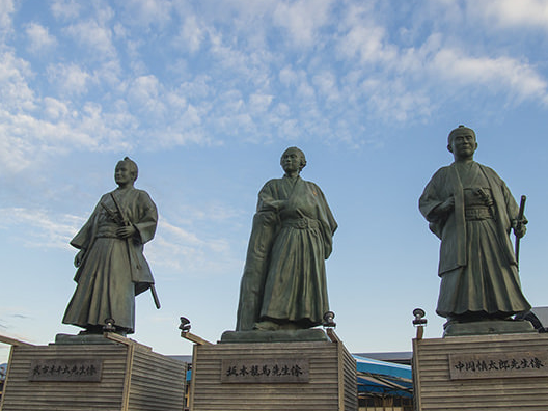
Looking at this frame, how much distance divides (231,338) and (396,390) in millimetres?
15052

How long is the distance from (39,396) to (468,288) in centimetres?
655

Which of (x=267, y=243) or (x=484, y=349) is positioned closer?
(x=484, y=349)

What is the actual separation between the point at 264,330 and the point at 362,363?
1242cm

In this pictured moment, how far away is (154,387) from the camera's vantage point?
8.45 m

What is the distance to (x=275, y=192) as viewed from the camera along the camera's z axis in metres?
9.07

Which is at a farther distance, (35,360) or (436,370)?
(35,360)

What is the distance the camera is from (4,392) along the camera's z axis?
8.29m

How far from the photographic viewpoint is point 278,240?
862 centimetres

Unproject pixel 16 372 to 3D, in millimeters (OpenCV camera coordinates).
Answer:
(-4036, 2610, 8417)

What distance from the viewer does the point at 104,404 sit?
25.3ft

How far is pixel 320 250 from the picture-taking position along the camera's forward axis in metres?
8.54

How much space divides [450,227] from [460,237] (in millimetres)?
309

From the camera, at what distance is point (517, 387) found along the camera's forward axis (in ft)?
21.4

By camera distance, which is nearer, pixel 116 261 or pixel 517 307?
pixel 517 307

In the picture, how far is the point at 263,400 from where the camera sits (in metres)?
7.14

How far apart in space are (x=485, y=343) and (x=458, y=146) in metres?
3.20

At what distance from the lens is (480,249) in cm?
769

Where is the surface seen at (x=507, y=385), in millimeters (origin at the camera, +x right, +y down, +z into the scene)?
(2892, 2236, 6551)

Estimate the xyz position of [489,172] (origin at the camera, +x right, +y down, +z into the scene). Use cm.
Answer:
(340, -52, 836)

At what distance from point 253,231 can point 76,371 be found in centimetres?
343
